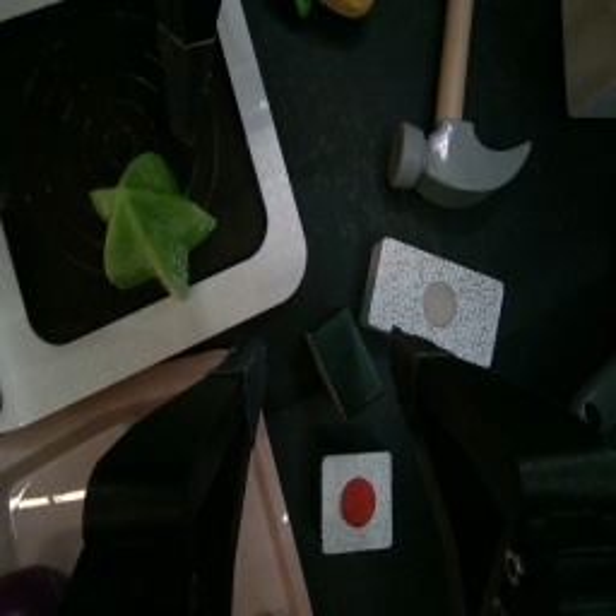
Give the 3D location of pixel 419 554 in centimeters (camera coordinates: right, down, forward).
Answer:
(6.5, 10.6, 21.6)

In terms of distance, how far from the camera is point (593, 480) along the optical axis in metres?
0.070

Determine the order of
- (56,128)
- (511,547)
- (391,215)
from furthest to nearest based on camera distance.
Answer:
(391,215) > (56,128) > (511,547)

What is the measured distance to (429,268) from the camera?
20.5cm

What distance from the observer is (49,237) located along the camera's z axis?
0.171 m

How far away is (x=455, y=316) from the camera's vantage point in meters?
0.206

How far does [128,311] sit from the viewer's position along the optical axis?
0.173 meters

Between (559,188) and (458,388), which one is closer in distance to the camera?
(458,388)

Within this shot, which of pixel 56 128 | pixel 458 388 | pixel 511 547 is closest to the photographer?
pixel 511 547

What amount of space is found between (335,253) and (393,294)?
1.48 inches

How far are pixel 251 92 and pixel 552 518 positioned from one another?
0.173 m

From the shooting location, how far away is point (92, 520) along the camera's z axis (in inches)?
2.76

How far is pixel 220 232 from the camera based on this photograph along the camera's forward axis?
18.1 centimetres

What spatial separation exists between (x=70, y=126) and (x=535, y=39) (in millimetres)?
271

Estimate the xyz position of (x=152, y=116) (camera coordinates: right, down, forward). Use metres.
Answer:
(-0.074, -0.069, 0.179)

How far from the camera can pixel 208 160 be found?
18.1 cm

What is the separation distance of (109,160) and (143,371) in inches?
3.04

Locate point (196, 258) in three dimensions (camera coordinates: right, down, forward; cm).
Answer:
(-5.3, -1.8, 17.8)

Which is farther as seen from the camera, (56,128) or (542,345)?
(542,345)

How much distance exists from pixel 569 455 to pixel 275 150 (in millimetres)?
152

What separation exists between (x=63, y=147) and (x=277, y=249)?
10.5 centimetres

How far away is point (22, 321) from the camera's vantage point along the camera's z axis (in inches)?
6.55

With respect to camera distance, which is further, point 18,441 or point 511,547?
point 18,441
